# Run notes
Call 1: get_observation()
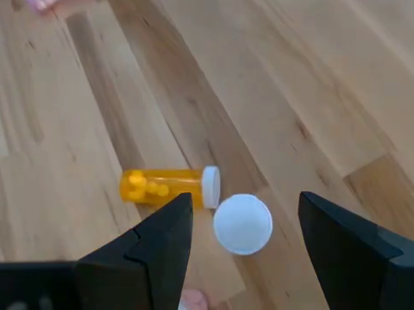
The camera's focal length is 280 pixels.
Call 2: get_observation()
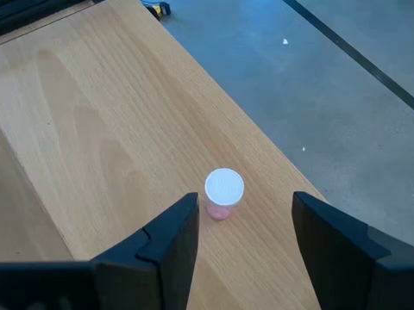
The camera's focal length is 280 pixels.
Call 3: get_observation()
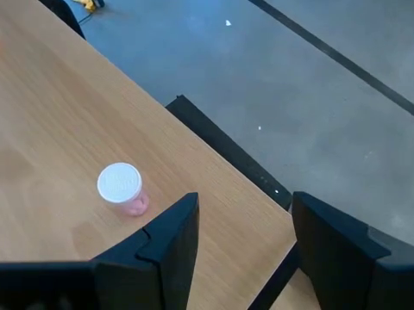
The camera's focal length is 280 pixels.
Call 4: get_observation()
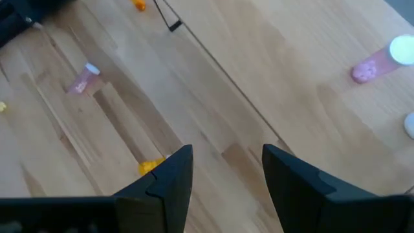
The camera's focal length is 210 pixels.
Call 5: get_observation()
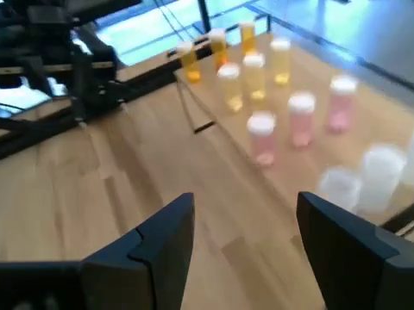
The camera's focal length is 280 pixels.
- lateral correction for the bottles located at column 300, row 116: right
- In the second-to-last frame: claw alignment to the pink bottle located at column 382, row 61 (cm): right: 14.2; up: 3.7
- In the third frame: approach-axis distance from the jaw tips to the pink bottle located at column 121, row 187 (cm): 5.7
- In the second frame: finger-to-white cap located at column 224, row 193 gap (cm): 7.5
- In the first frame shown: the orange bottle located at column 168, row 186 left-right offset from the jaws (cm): left: 4.7
